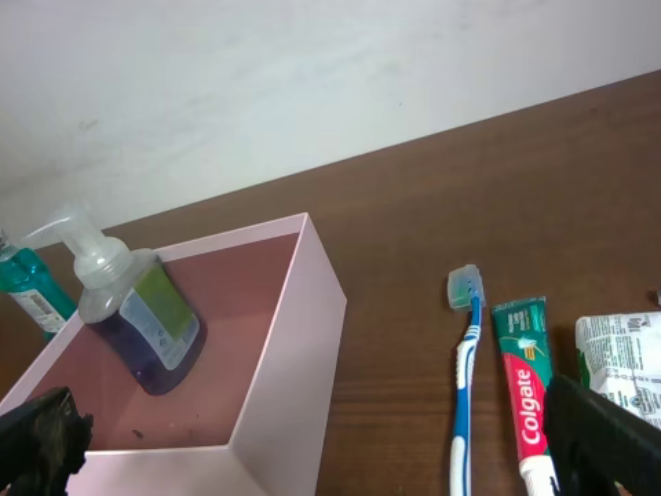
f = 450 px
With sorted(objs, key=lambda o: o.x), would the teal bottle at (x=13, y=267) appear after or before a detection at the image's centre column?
before
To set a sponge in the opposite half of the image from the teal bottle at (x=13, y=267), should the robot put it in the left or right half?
right
